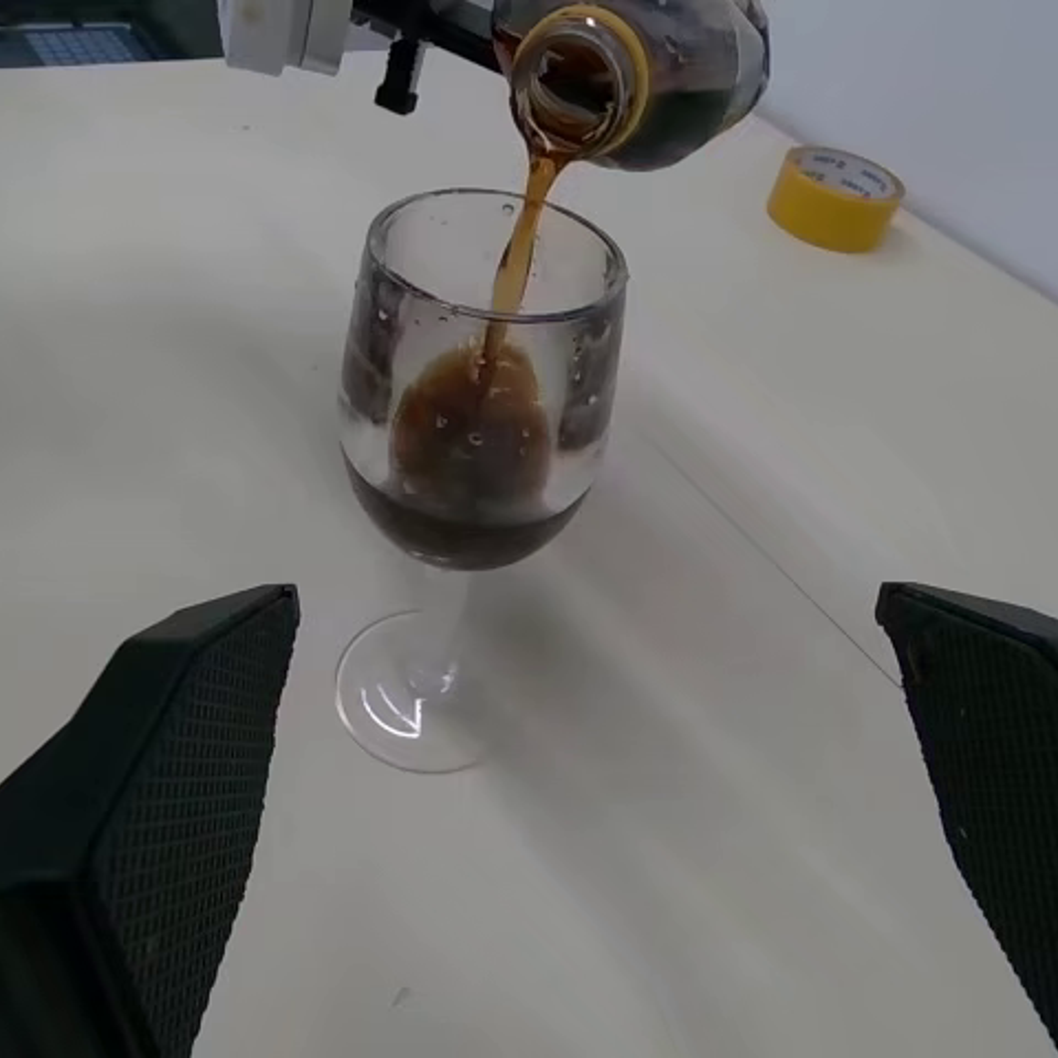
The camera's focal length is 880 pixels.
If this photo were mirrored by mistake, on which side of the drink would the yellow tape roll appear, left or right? Left.
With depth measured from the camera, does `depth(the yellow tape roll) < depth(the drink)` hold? No.
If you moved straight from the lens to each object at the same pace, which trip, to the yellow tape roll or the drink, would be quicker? The drink.
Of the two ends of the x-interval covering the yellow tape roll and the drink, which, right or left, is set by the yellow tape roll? Right.
